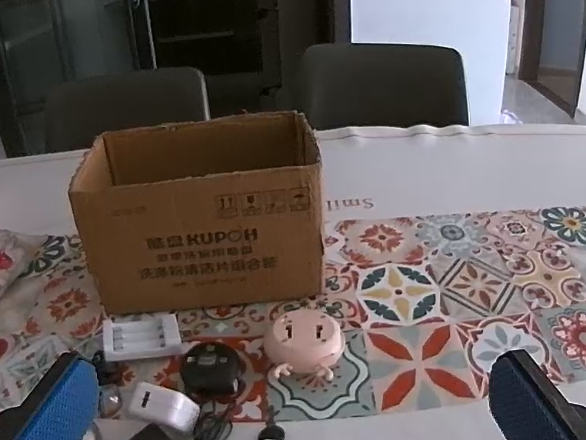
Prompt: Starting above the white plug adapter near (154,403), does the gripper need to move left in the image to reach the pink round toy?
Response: No.

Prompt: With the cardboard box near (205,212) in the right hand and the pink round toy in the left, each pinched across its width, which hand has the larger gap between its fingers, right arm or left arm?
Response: Right arm.

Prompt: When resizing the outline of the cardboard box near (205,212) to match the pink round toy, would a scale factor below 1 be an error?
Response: No.

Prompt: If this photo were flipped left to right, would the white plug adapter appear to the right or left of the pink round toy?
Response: Right.

